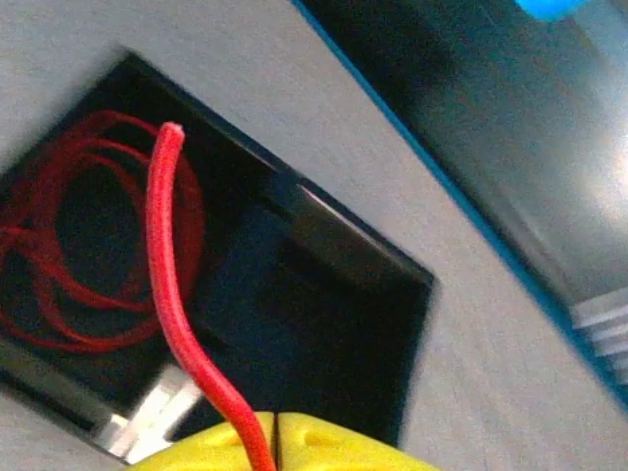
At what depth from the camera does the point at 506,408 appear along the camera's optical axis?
0.451 meters

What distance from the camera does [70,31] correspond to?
0.365 metres

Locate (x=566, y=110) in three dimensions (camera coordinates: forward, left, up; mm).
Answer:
(467, -215, 106)

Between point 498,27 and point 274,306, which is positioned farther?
point 498,27

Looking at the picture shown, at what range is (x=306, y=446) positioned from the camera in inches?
3.03

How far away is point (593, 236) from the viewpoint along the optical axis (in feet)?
1.671

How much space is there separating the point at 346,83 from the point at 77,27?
9.85 inches

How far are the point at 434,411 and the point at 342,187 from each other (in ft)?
0.635

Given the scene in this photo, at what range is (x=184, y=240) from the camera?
1.095 ft

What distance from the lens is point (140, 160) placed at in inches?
12.52

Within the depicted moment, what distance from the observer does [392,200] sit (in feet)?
1.577

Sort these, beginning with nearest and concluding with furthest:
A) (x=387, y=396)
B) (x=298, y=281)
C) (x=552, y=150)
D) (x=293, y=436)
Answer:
(x=293, y=436) → (x=387, y=396) → (x=298, y=281) → (x=552, y=150)

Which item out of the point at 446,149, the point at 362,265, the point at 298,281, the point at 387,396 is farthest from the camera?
the point at 446,149

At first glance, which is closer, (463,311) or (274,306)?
(274,306)

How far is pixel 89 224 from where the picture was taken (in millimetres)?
306

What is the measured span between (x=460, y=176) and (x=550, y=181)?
8.4cm

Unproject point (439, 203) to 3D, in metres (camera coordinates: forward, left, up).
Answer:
(0.517, -0.119, 0.031)

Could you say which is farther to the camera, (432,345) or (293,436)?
(432,345)

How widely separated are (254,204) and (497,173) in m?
0.318

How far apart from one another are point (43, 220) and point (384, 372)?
0.224 meters

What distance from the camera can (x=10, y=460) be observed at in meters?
0.244

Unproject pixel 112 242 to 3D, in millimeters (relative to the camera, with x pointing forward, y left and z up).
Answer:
(311, 123, -4)
